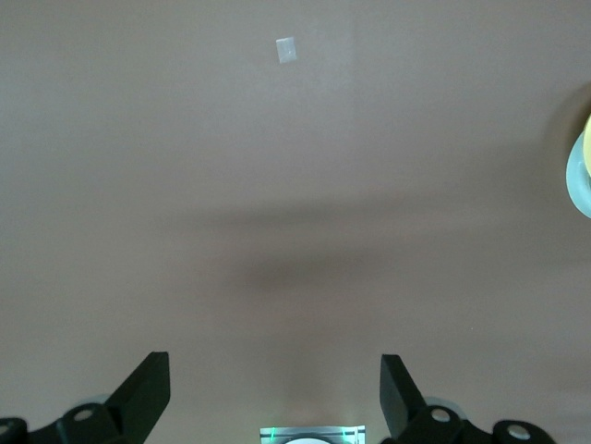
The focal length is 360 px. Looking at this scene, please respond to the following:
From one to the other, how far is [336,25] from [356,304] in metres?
0.417

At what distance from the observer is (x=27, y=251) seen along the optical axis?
1.899 feet

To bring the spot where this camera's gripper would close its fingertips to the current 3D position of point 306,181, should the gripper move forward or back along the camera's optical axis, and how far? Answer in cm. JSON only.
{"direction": "forward", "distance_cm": 37.3}

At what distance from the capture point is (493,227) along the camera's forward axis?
0.549m

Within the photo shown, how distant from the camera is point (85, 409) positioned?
105mm

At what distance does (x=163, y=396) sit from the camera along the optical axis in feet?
0.475

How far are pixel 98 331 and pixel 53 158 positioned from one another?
0.297m

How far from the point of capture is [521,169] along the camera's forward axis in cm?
52.5

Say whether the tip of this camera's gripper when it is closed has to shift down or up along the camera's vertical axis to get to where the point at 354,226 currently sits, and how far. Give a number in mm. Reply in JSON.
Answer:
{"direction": "up", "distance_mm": 62}

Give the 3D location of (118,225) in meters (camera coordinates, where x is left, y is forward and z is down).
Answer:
(0.284, 0.563, -0.001)

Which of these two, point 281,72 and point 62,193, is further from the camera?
point 62,193

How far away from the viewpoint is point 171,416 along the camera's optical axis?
66.0cm

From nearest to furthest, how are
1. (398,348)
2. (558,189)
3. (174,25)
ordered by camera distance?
(174,25) < (558,189) < (398,348)

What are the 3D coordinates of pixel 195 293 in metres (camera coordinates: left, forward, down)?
(0.171, 0.592, 0.112)

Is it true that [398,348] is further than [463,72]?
Yes

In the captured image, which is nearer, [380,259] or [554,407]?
[380,259]

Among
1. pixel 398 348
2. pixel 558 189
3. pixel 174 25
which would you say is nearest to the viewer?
pixel 174 25

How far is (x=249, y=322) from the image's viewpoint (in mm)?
603

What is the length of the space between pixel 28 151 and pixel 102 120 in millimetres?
129

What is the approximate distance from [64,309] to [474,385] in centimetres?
72.3

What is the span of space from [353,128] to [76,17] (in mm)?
409

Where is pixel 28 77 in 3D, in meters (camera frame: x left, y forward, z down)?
(0.386, 0.507, -0.212)

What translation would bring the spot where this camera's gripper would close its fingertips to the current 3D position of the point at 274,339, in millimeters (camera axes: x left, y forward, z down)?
(30, 446, 130)

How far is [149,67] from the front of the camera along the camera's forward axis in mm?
500

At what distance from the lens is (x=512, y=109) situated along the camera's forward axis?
0.502m

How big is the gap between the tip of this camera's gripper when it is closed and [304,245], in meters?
0.402

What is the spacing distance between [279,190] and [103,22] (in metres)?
0.331
